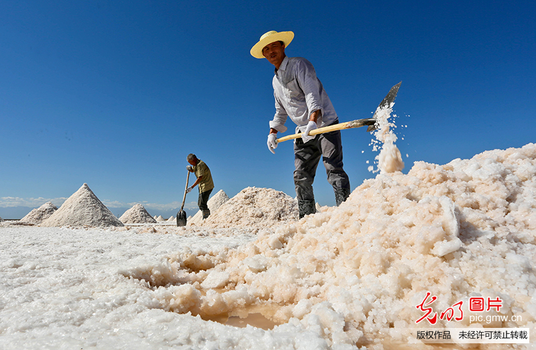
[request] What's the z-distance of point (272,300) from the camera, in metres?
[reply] 1.55
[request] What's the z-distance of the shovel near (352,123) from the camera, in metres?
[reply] 2.49
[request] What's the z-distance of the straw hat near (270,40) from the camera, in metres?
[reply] 2.86
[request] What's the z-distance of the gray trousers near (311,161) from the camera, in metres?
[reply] 3.01
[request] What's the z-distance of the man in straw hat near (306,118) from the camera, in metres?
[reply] 2.92
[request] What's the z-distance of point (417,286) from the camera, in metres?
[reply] 1.36
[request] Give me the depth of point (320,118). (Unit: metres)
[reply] 2.83
